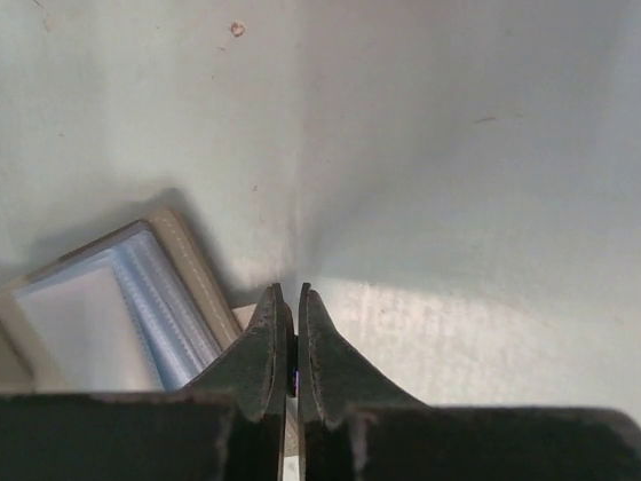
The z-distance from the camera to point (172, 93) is 153 millimetres.
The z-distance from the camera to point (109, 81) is 157 millimetres.
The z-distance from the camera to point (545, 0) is 124 millimetres.
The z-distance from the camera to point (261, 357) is 91 millimetres.
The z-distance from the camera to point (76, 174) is 172 millimetres.
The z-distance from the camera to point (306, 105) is 146 millimetres.
